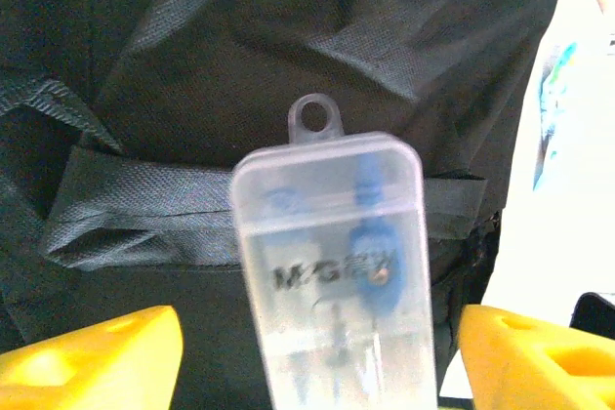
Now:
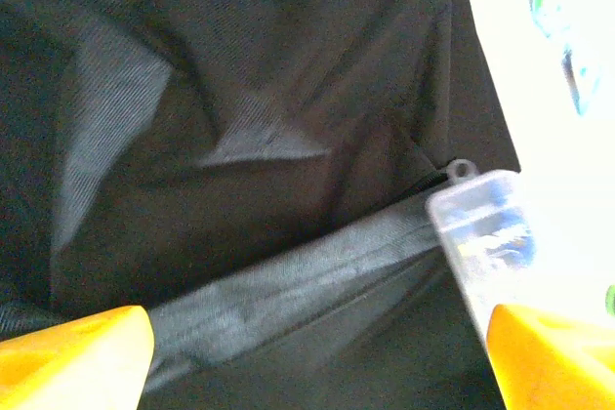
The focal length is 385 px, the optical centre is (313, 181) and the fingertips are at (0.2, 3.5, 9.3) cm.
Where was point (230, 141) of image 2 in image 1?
[351, 35]
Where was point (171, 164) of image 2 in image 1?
[280, 27]
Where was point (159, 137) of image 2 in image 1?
out of view
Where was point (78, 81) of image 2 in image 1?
out of view
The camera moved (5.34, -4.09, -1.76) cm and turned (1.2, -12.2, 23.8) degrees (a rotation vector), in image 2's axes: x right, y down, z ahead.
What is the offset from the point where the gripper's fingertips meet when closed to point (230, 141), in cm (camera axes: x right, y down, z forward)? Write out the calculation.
Same point in image 1: (351, 35)
Lens distortion: small
Corrected for the turn = (351, 35) rotated by (-1.2, 12.2, -23.8) degrees = (371, 20)
Disparity in x = 371 - 230 = 141 px
Pixels from centre = 371 - 313 = 58 px
Depth = (focal length · move right - pixels from centre · move ahead) / disparity = (385 · 5.34 - 58 · (-1.76)) / 141 = (2055.9 - (-102.08)) / 141 = 2157.98 / 141 = 15.3 cm
Right of the camera = (x - centre x) · depth / focal length = (230 - 313) · 15.3 / 385 = -3.3 cm
Down from the camera = (y - centre y) · depth / focal length = (141 - 181) · 15.3 / 385 = -1.6 cm
Offset = (right, down, depth) - fingertips = (-3.3, -1.6, 15.3) - (0.2, 3.5, 9.3) = (-3.5, -5.1, 6.0) cm
Between the fingers? no
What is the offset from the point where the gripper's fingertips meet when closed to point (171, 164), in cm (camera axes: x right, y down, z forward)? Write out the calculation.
Same point in image 1: (280, 27)
Lens distortion: small
Corrected for the turn = (280, 27) rotated by (-1.2, 12.2, -23.8) degrees = (303, 47)
Disparity in x = 303 - 171 = 132 px
Pixels from centre = 303 - 313 = -10 px
Depth = (focal length · move right - pixels from centre · move ahead) / disparity = (385 · 5.34 - (-10) · (-1.76)) / 132 = (2055.9 - 17.6) / 132 = 2038.3 / 132 = 15.4 cm
Right of the camera = (x - centre x) · depth / focal length = (171 - 313) · 15.4 / 385 = -5.7 cm
Down from the camera = (y - centre y) · depth / focal length = (164 - 181) · 15.4 / 385 = -0.7 cm
Offset = (right, down, depth) - fingertips = (-5.7, -0.7, 15.4) - (0.2, 3.5, 9.3) = (-5.9, -4.2, 6.1) cm
Between the fingers? no
